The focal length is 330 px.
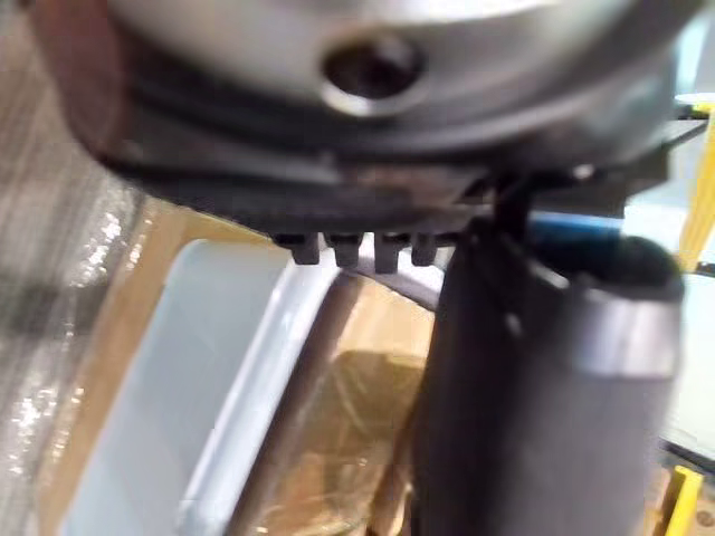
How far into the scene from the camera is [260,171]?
5.3 cm

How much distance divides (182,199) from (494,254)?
0.187 ft

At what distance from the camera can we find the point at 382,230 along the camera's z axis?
0.077m

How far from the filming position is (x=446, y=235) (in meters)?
0.079

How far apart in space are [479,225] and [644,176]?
0.086 ft

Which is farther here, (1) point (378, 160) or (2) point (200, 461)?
(2) point (200, 461)

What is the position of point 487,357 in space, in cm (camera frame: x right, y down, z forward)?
(1.7, 1.1, 5.0)

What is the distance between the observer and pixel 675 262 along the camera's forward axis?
49mm

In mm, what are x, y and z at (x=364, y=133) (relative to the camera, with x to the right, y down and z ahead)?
(-1, -22, 47)

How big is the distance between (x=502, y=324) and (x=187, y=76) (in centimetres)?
5.3

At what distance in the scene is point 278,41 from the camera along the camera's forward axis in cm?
3.9

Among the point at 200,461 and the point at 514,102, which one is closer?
the point at 514,102

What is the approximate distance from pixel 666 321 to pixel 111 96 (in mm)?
79

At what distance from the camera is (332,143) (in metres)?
0.048

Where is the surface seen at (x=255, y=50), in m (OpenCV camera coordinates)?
(-0.014, -0.028, 0.039)

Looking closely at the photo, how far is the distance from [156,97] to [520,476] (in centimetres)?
7.3

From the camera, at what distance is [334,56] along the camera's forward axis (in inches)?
1.59

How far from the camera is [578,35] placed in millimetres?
38

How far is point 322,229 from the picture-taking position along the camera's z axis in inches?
3.12

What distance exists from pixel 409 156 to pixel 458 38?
1.5cm
